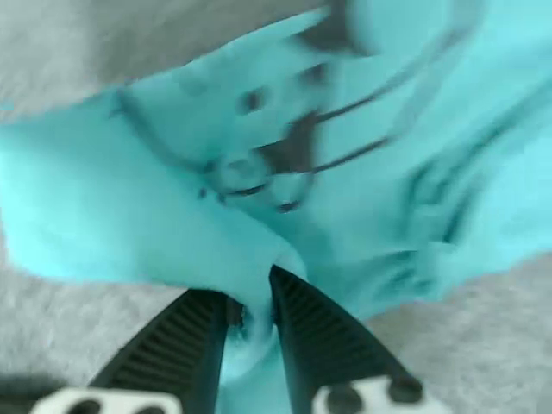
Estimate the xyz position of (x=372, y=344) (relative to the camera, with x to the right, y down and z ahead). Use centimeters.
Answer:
(2.3, 3.2, 9.1)

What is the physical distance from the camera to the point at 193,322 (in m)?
0.10

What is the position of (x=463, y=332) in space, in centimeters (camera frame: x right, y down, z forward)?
(10.2, 6.7, 21.0)

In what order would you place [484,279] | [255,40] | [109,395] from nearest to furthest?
[109,395] → [255,40] → [484,279]

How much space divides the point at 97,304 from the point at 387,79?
0.577ft

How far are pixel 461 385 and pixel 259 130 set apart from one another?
0.19 meters

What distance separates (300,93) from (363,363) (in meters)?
0.11

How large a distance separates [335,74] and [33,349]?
21.0 centimetres

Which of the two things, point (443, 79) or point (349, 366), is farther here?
point (443, 79)

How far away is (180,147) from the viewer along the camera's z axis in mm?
154

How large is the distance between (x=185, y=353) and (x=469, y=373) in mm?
194

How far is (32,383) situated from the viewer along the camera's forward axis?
22.0 cm

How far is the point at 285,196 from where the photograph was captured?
16.5 cm

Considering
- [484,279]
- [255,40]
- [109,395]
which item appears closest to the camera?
[109,395]

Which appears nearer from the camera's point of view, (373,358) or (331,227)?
(373,358)

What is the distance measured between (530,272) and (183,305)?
0.587ft

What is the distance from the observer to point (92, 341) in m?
0.21

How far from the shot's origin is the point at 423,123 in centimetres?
15.7

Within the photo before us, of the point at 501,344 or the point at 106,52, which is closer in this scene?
the point at 106,52

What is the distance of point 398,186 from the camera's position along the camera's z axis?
16.7 centimetres

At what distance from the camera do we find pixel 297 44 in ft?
0.49

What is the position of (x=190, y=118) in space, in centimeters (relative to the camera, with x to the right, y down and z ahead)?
(-3.3, -3.5, 15.2)

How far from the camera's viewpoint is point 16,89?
0.16 metres
